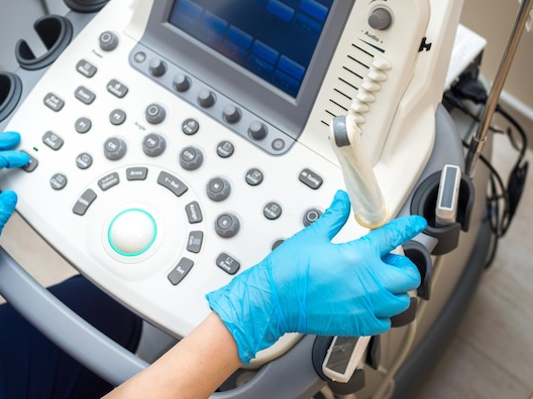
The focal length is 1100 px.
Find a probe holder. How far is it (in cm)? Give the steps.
Position in the image: (428, 213)
Opposite edges: (437, 172), (448, 252)
Size in pixels = √((448 - 437)² + (252 - 172)²) = 81 px
True size ≈ 8.4 cm
Distance = focal length × true size / size in pixels = 1100 × 8.4 / 81 = 114.1 cm
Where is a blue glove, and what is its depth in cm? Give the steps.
Position in the image: (321, 284)
Opposite edges: (222, 320), (424, 226)
Size in pixels = √((424 - 222)² + (320 - 226)²) = 223 px
True size ≈ 21.9 cm
Distance = focal length × true size / size in pixels = 1100 × 21.9 / 223 = 108.0 cm
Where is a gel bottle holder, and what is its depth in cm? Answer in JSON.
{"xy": [0, 95], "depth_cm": 129.3}
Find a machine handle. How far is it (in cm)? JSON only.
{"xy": [59, 319], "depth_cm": 116.6}
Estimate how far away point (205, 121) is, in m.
1.20
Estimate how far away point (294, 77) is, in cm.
116.3
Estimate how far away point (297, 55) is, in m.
1.15
